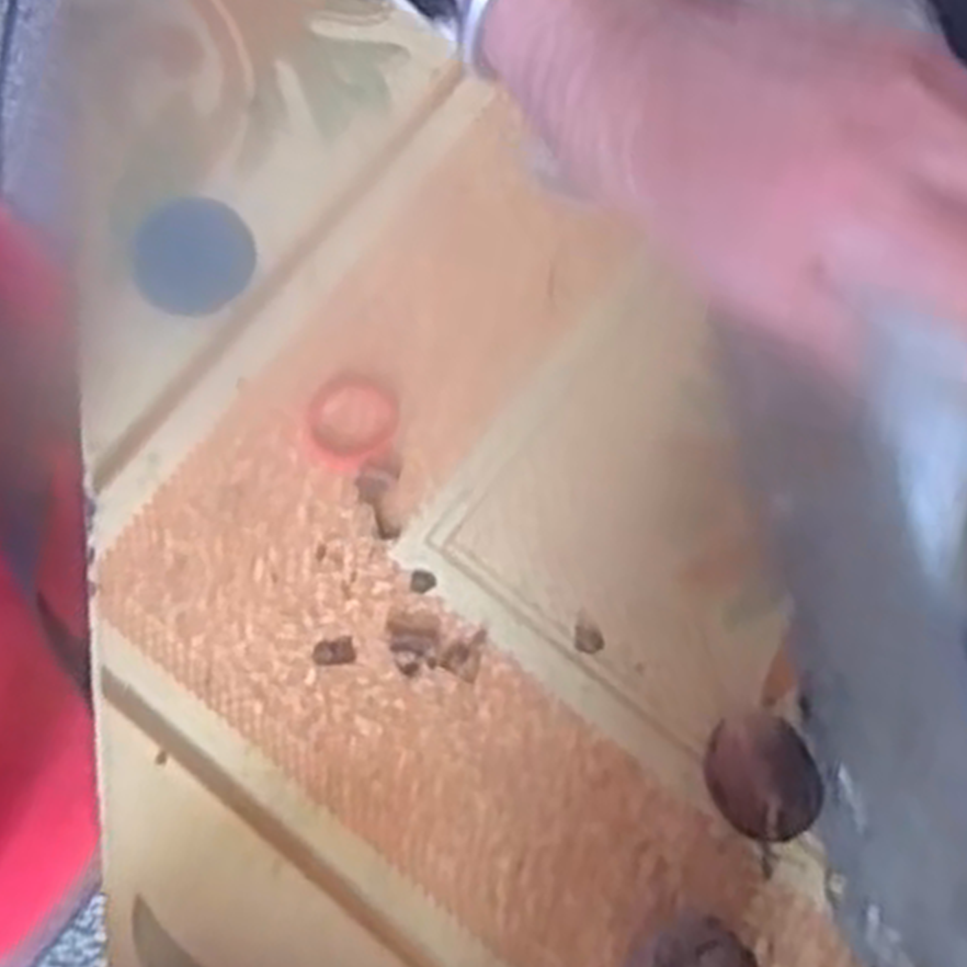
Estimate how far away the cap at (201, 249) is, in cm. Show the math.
Endpoints: (129, 256), (257, 256)
Actual size ≈ 4.0 cm
Size in the image = 257 - 129 = 128 px
Focal length ≈ 1390 px
Depth = focal length × actual size / size in the image = 1390 × 4.0 / 128 = 43.4 cm
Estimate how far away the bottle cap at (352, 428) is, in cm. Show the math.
Endpoints: (352, 374), (352, 470)
Actual size ≈ 2.9 cm
Size in the image = 470 - 374 = 96 px
Depth = focal length × actual size / size in the image = 1390 × 2.9 / 96 = 42.0 cm
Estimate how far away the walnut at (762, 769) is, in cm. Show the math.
Endpoints: (762, 709), (762, 844)
Actual size ≈ 3.7 cm
Size in the image = 844 - 709 = 135 px
Depth = focal length × actual size / size in the image = 1390 × 3.7 / 135 = 38.1 cm
